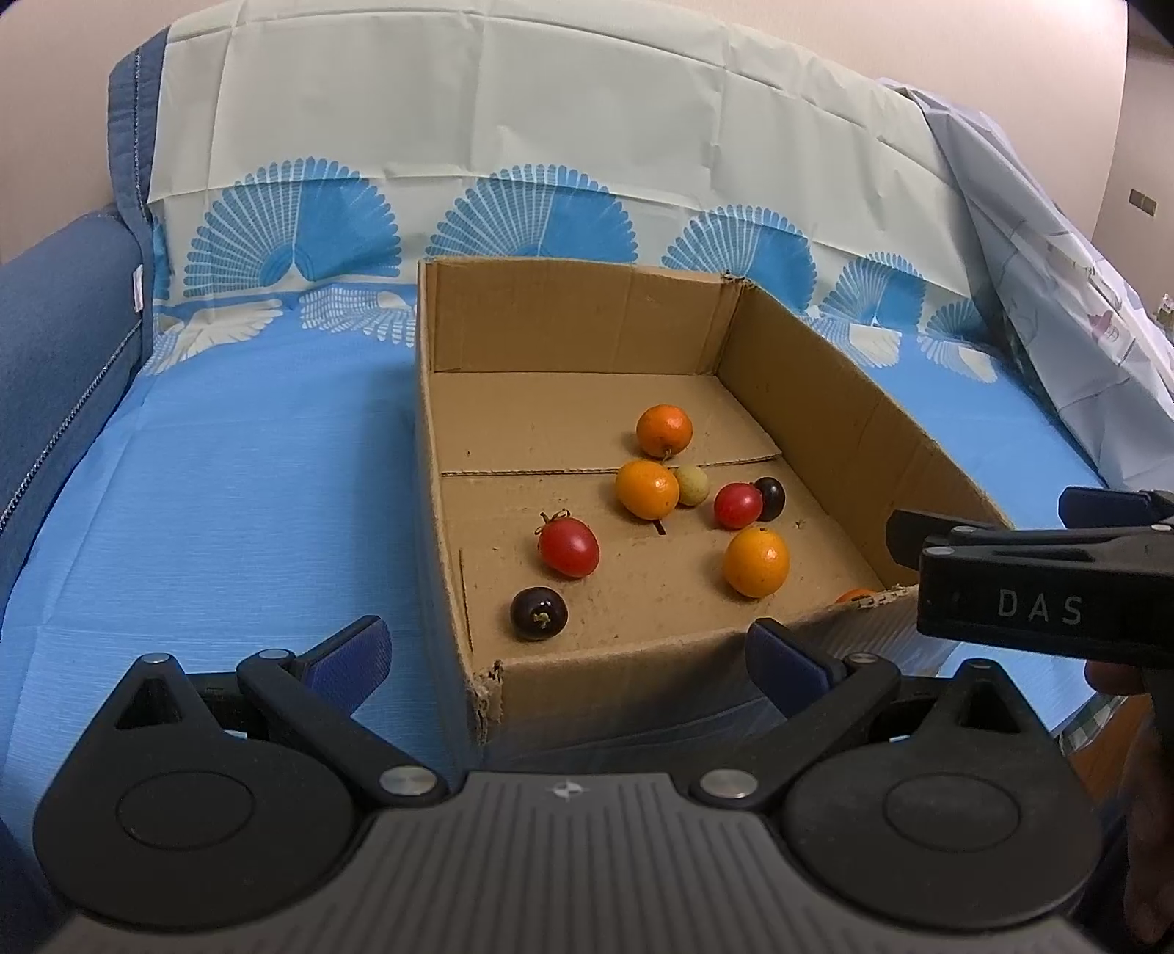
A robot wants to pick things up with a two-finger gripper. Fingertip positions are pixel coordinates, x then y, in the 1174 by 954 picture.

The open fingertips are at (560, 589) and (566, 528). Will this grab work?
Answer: Yes

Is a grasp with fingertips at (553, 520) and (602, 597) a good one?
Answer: Yes

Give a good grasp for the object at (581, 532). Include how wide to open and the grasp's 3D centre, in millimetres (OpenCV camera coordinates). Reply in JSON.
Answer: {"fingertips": [[518, 553], [615, 569]], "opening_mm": 55, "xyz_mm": [-3, 38, 303]}

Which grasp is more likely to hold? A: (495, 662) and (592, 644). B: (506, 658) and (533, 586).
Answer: B

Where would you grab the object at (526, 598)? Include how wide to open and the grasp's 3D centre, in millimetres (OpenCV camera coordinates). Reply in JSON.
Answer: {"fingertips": [[489, 629], [584, 617]], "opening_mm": 49, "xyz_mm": [-17, 67, 271]}

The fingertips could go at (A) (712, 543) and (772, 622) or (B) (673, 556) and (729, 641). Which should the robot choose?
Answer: A

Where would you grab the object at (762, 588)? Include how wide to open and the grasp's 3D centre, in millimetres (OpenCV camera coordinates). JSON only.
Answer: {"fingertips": [[689, 569], [806, 589]], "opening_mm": 75, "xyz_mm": [104, 52, 305]}

